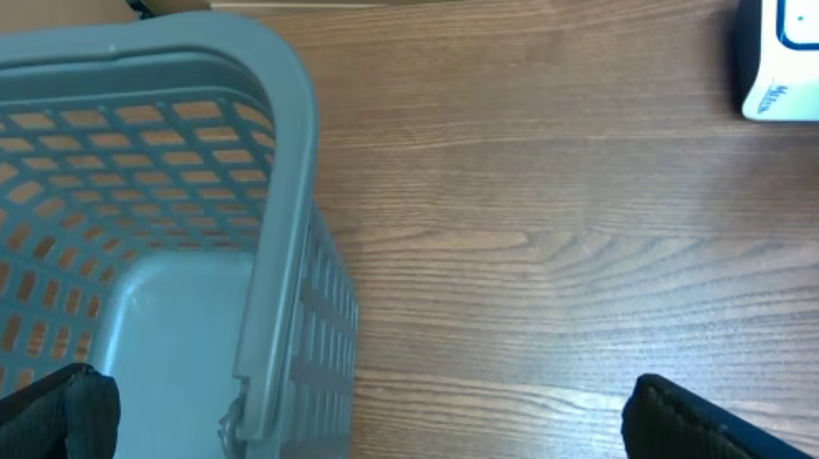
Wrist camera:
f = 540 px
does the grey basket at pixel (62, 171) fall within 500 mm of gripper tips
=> Yes
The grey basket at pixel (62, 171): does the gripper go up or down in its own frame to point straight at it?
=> Down
